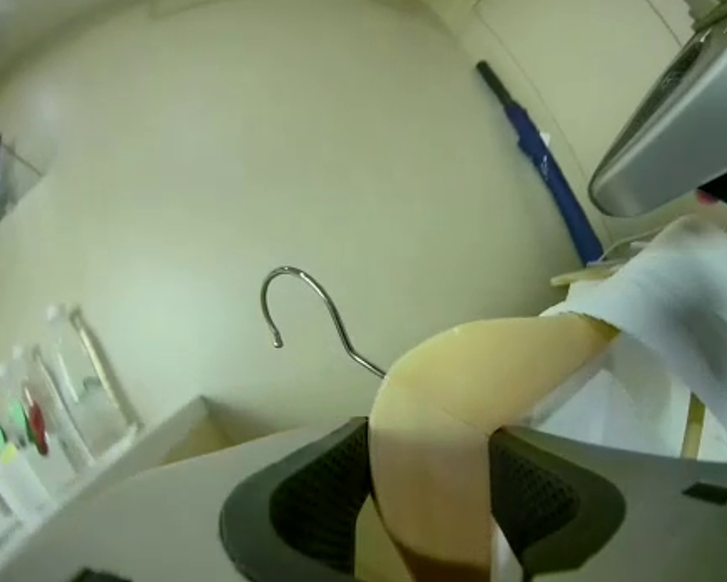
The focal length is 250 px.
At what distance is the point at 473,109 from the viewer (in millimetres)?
520

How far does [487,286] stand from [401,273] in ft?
0.604

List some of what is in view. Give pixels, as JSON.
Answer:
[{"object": "wooden hanger", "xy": [463, 387]}]

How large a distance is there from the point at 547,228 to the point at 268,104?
2.242 ft

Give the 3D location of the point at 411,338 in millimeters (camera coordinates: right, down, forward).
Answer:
(79, 81, 414)

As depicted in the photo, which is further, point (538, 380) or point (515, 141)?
point (515, 141)

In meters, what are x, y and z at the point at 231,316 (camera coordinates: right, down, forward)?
(-0.193, 0.037, 0.364)

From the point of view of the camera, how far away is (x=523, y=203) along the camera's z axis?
0.514 meters

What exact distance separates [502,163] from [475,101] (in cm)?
19.6

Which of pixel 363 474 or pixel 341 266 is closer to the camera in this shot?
pixel 363 474

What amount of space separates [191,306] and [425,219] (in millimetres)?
407

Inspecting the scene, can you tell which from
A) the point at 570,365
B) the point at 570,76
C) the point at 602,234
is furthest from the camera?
the point at 602,234

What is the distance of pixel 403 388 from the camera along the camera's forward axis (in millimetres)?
86

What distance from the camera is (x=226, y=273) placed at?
0.370m

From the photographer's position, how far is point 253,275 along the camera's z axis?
377 mm

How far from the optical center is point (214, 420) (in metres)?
0.335

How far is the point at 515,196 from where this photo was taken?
1.675 feet

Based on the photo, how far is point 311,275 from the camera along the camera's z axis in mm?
395
